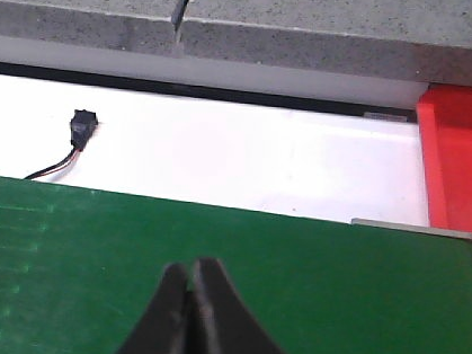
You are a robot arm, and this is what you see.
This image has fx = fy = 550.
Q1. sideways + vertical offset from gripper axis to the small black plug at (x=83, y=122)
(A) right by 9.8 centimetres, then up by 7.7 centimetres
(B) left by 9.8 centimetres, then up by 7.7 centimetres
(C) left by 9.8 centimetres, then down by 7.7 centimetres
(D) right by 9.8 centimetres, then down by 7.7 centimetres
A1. C

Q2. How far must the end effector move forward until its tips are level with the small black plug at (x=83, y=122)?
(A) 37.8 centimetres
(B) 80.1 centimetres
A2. A

